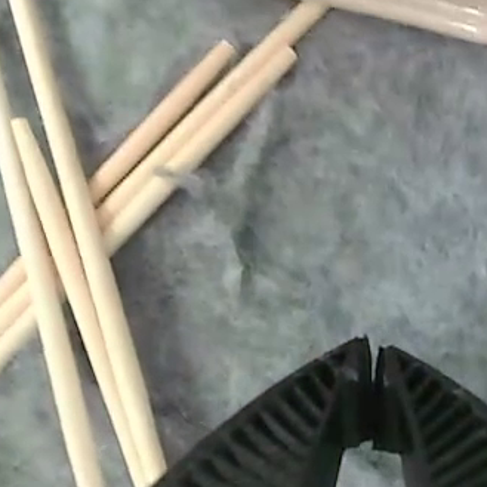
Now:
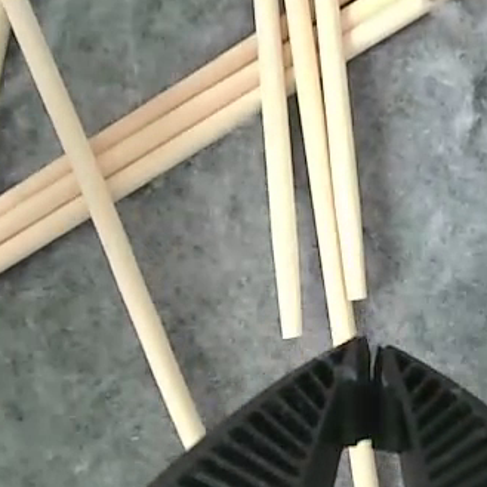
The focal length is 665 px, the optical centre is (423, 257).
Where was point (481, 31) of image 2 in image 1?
[229, 189]
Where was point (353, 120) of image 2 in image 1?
[134, 304]
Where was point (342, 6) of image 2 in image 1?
[97, 203]
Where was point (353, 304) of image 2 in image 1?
hidden
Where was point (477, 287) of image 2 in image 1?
hidden
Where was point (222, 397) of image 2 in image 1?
out of view
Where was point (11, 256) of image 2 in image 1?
out of view
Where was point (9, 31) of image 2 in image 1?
out of view
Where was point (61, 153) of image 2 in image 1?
out of view
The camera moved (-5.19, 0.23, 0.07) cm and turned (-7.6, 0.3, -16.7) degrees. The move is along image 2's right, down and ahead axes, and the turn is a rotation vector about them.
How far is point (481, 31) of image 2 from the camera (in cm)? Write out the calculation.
Same point in image 1: (229, 189)
Lens distortion: small
Corrected for the turn = (229, 189) rotated by (7.6, -0.3, 16.7) degrees = (261, 44)
Parallax in x = 261 - 481 = -220 px
Pixels from centre = 261 - 423 = -162 px
Depth = (focal length * move right - pixels from centre * move ahead) / parallax = (665 * (-5.19) - (-162) * 0.07) / (-220) = (-3451.35 - (-11.34)) / (-220) = -3440.01 / (-220) = 15.6 cm
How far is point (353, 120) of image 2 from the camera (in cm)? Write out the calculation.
Same point in image 1: (134, 304)
Lens distortion: small
Corrected for the turn = (134, 304) rotated by (7.6, -0.3, 16.7) degrees = (139, 130)
Parallax in x = 139 - 353 = -214 px
Pixels from centre = 139 - 423 = -284 px
Depth = (focal length * move right - pixels from centre * move ahead) / parallax = (665 * (-5.19) - (-284) * 0.07) / (-214) = (-3451.35 - (-19.88)) / (-214) = -3431.47 / (-214) = 16.0 cm
